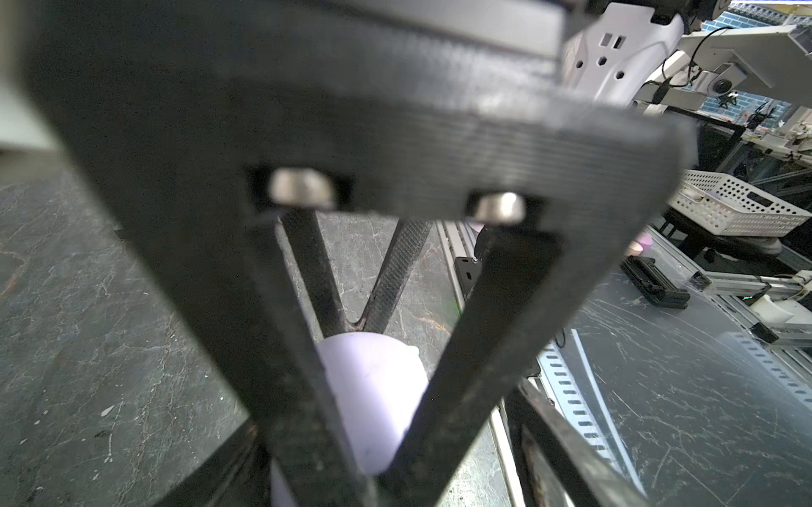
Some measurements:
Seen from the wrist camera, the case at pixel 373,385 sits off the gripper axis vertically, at 17 mm up.
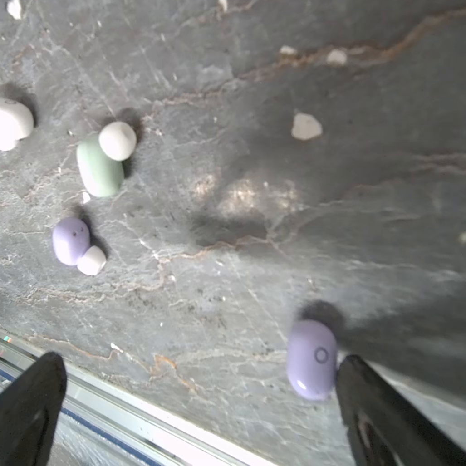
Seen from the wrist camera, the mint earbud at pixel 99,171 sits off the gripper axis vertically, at 47 mm up.
